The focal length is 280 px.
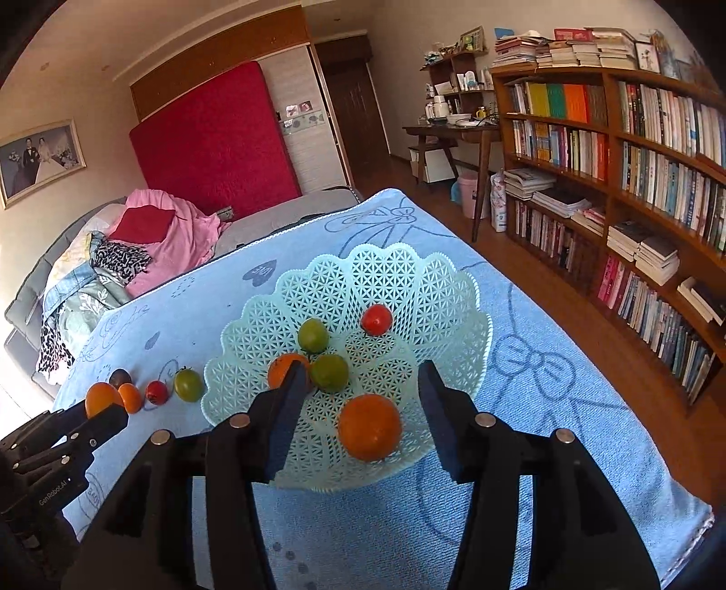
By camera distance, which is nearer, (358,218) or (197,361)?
(197,361)

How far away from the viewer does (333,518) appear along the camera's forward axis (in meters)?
0.14

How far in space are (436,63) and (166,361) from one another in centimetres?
268.2

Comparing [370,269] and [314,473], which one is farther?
[370,269]

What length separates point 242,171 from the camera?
8.693 ft

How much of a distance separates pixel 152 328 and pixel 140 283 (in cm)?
92.5

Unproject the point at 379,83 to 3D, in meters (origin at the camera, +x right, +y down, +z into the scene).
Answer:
(0.348, -3.828, 3.901)

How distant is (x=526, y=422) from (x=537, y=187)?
5.263 ft

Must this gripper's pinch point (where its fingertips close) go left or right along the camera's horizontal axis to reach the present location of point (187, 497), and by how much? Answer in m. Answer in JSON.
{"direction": "left", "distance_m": 0.048}

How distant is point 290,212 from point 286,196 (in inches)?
44.51

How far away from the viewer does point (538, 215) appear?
1.37 metres

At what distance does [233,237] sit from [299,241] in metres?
1.58

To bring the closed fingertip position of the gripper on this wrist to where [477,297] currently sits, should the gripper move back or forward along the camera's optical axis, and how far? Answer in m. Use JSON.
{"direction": "forward", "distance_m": 0.037}

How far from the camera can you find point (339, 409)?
0.20 m

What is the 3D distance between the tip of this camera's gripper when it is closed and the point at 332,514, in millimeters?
103

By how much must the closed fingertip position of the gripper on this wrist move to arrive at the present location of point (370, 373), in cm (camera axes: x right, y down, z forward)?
(0.7, 2.4, 8.9)

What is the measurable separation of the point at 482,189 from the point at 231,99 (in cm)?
267.0

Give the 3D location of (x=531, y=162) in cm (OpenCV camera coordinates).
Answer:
(94.9, -74.8, 120.0)

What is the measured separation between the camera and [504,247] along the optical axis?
162.0cm

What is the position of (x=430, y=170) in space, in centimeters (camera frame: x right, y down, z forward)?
(71.3, -128.4, 254.8)

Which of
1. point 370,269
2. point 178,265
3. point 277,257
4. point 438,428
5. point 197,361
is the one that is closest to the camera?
point 438,428

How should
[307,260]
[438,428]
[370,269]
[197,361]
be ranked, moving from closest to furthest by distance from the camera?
[438,428], [370,269], [197,361], [307,260]

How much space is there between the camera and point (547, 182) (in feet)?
4.08

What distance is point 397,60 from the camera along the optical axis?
9.112 feet

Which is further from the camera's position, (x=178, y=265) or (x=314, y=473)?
(x=178, y=265)

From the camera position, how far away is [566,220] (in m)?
1.09

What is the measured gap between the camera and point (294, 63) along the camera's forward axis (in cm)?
232.8
